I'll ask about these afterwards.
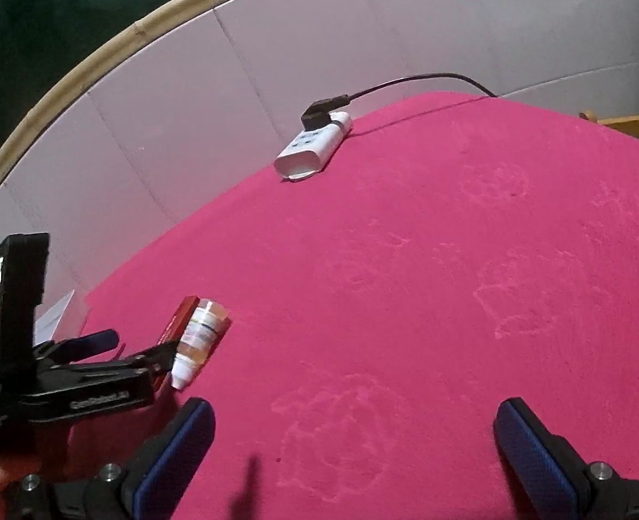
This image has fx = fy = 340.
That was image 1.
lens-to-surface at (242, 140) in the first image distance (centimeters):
43.0
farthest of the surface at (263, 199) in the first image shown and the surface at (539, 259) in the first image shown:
surface at (263, 199) in the first image shown
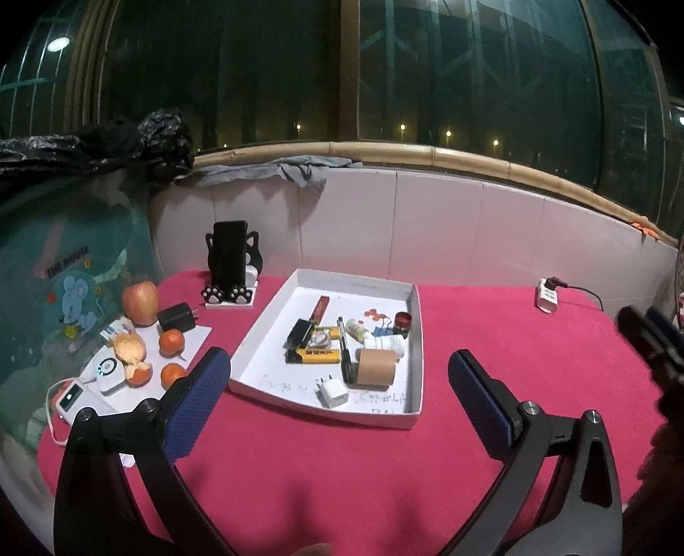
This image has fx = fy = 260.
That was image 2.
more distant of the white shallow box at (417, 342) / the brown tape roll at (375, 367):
white shallow box
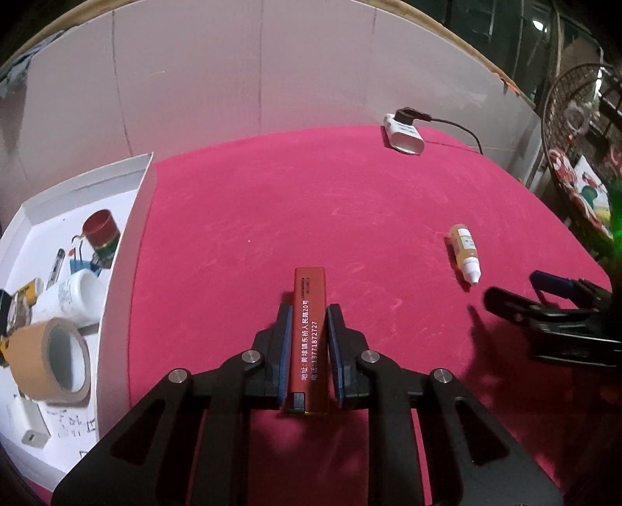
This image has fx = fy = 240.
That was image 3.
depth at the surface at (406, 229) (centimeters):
20.1
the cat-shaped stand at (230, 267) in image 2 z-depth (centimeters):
48.7
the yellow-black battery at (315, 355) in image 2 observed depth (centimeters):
37.4
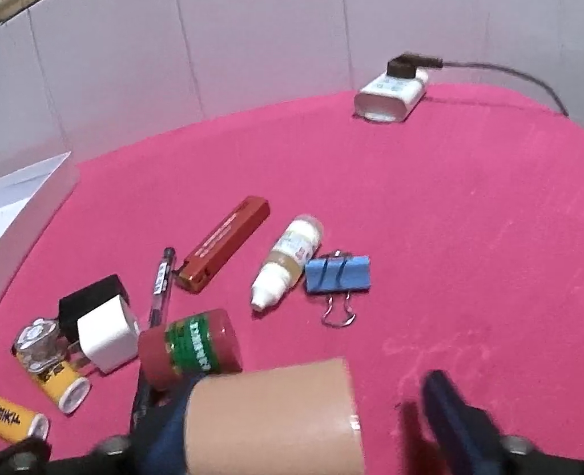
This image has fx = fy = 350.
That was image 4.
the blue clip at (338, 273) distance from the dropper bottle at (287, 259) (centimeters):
2.7
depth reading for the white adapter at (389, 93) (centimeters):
32.3
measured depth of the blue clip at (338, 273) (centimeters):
16.9
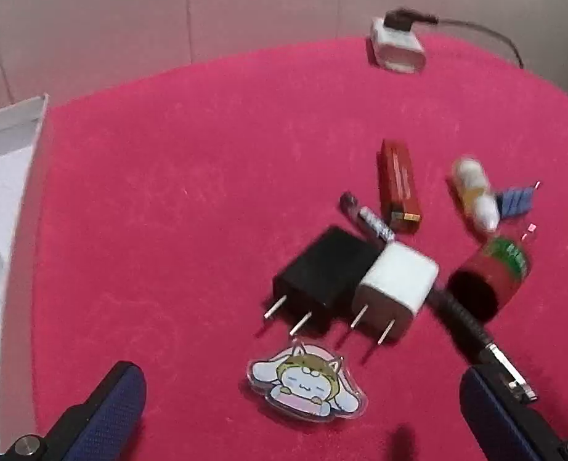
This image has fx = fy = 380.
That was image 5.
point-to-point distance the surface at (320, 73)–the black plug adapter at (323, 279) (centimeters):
27.1
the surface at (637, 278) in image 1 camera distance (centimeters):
10.6
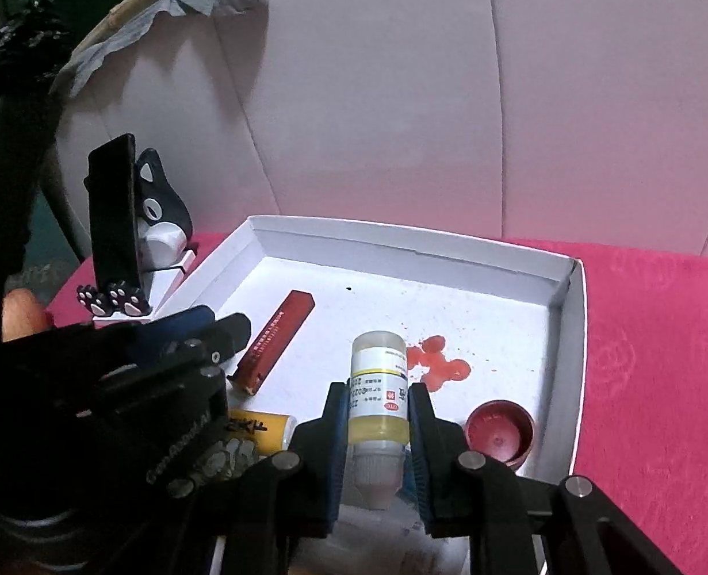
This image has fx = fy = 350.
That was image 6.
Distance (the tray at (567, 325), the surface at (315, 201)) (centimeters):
21.8
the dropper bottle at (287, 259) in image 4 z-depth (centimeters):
17.6
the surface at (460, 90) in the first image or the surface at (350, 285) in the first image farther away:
surface at (460, 90) in the first image
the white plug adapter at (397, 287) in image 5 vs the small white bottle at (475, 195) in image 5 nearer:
white plug adapter
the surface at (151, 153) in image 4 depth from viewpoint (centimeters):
37.4
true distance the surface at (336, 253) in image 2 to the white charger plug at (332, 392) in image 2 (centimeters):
32.6
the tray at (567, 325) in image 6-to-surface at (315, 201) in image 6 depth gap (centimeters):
12.7
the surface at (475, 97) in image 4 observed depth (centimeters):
37.4
